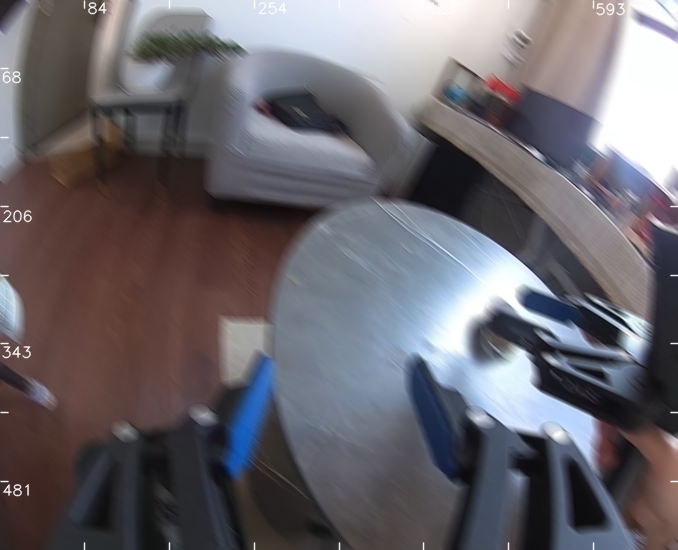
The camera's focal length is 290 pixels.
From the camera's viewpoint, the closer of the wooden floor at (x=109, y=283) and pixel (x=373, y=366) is pixel (x=373, y=366).
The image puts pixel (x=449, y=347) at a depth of 211 mm.
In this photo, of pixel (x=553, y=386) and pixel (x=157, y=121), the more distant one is pixel (x=157, y=121).
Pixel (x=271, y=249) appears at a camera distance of 1014 mm.
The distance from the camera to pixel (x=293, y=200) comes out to 1054 mm.
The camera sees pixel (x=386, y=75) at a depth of 1283 mm.
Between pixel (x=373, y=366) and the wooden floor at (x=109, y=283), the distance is 868 mm.
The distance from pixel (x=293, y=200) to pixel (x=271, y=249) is 211 mm.
